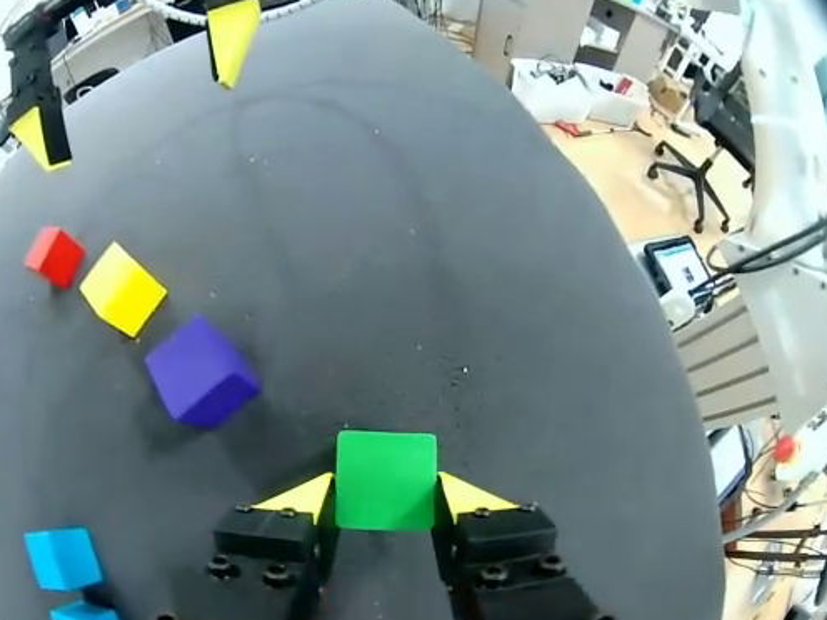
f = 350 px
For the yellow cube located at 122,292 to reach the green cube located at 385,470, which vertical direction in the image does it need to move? down
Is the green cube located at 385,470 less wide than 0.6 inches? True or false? false
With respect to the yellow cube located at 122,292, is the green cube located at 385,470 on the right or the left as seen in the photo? right
